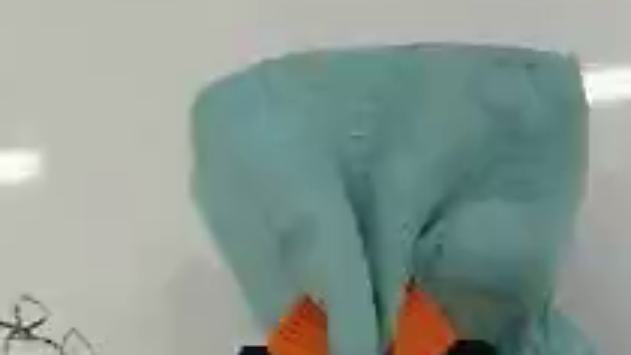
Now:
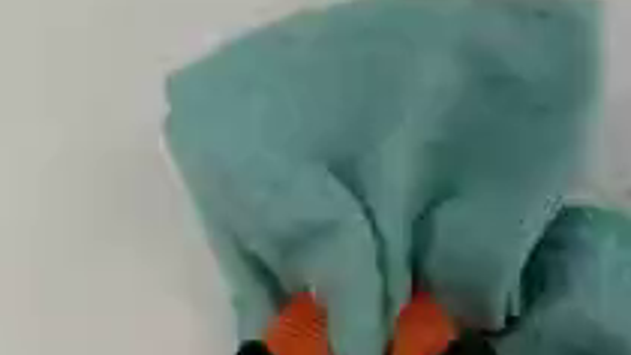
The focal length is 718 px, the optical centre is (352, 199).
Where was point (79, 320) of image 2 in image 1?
out of view
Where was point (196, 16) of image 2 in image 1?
out of view
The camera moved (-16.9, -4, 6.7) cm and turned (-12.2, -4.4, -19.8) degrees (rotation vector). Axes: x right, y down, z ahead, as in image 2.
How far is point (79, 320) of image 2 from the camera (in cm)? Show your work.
Match in image 1: out of view, so can't triangulate
Depth by eye ≈ 21.6 cm
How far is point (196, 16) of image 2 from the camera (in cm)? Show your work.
Match in image 1: out of view, so can't triangulate
Depth by eye ≈ 22.6 cm
